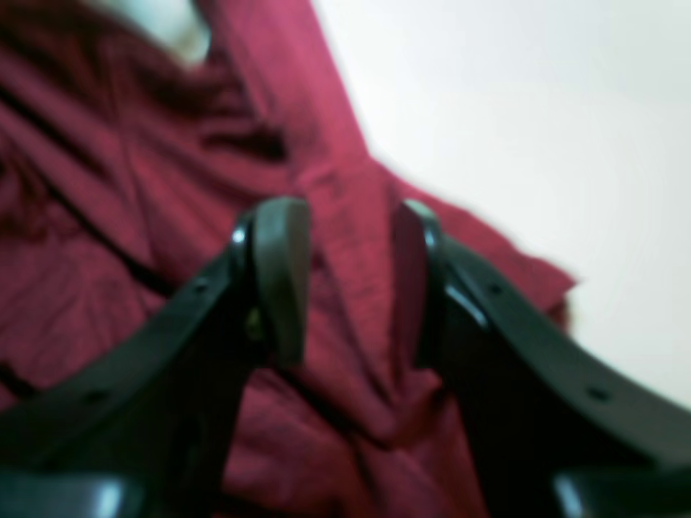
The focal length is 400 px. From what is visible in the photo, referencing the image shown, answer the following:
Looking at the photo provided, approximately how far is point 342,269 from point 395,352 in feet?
0.129

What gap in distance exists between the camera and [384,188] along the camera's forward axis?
6.86 inches

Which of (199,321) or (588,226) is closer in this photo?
(199,321)

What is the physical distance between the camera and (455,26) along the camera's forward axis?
8.62 inches

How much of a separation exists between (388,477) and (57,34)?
0.736ft

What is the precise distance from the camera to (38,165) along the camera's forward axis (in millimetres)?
160

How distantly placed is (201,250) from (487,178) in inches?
5.57

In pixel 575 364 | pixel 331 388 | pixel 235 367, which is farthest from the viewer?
pixel 331 388

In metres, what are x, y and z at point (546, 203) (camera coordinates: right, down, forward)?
(0.103, -0.028, 0.200)

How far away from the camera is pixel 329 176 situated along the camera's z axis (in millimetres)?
169

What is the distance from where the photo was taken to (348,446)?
147 mm

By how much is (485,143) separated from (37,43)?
0.682 ft

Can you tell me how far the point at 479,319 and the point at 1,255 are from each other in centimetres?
17.8

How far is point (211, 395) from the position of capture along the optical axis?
7.7 centimetres

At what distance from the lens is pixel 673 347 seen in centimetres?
19.0

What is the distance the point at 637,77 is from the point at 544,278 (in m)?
0.142

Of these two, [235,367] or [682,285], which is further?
[682,285]

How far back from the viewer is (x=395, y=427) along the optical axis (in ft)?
0.491

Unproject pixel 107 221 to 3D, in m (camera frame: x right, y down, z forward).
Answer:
(-0.095, -0.015, 0.159)

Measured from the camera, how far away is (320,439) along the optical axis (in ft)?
0.473

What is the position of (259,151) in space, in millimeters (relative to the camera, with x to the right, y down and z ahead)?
(-38, -47, 175)

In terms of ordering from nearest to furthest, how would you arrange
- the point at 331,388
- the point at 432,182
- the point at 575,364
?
the point at 575,364
the point at 331,388
the point at 432,182

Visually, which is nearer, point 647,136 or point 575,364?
point 575,364
